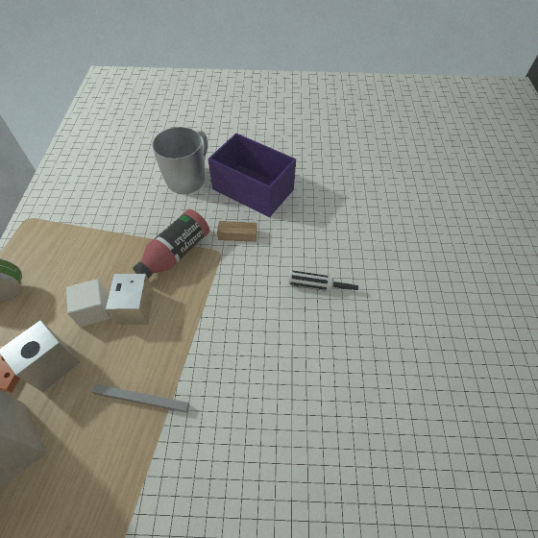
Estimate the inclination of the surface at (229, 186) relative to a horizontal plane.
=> Approximately 90°.
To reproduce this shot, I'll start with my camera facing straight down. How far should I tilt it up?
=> Approximately 34°.
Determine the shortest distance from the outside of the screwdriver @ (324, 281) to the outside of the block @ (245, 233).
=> Approximately 95 mm.
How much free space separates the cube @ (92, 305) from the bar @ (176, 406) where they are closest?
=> Approximately 104 mm.
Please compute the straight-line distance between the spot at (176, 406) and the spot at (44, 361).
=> Approximately 184 mm.
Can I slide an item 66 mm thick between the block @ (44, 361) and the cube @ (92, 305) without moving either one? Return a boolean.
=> False
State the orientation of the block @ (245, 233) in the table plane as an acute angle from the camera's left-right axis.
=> Approximately 3°.
